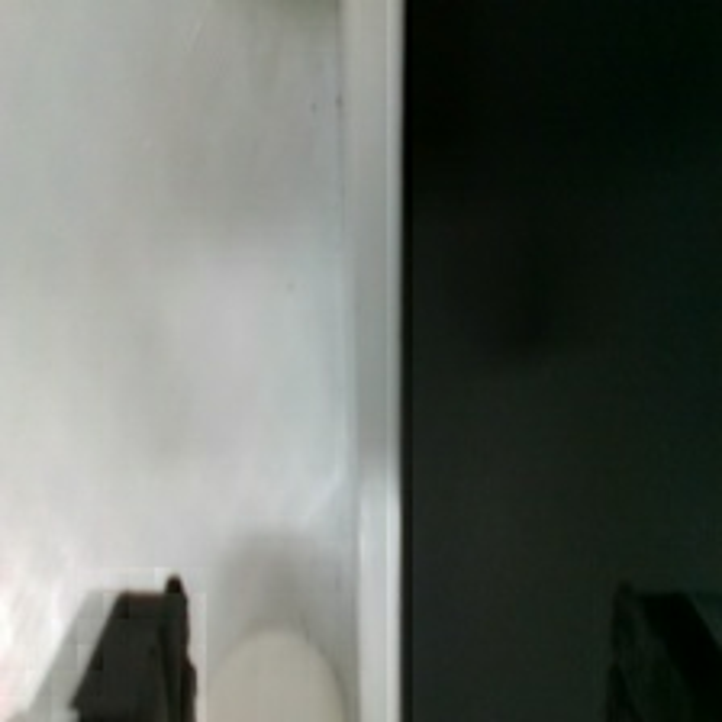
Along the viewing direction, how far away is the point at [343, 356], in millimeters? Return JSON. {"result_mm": 104}
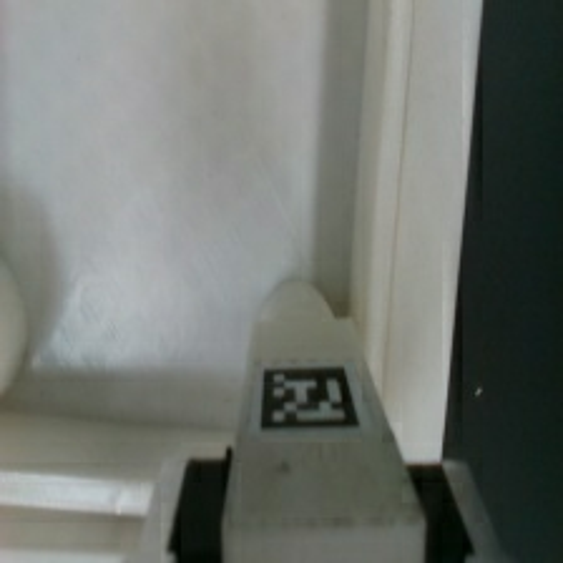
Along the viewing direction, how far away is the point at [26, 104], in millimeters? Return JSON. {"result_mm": 133}
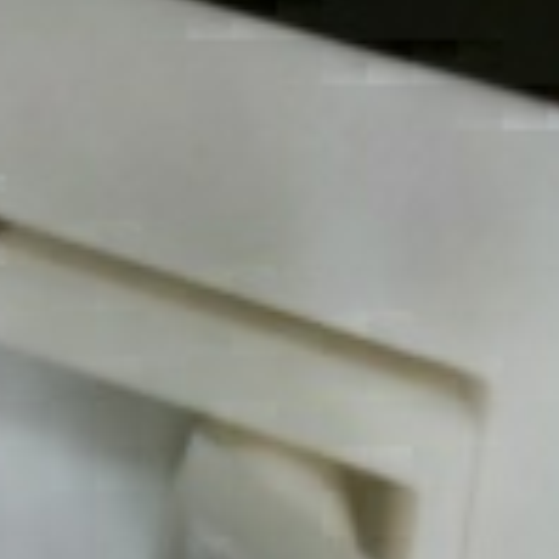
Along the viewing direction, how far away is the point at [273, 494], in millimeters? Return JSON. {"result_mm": 123}
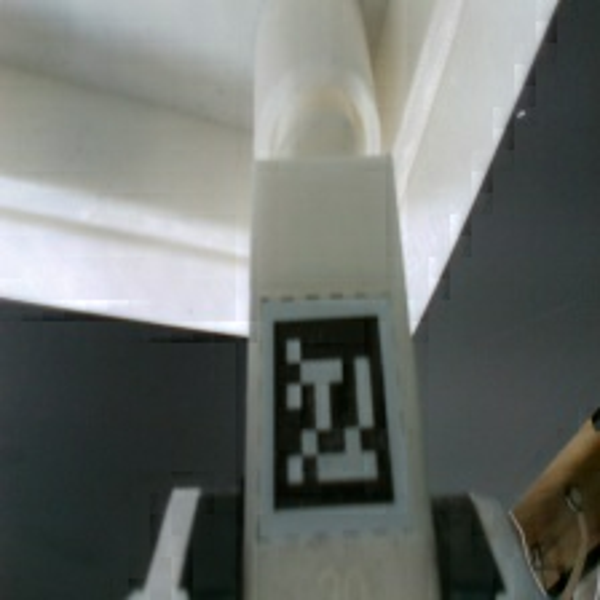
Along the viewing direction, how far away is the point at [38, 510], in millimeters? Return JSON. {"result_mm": 260}
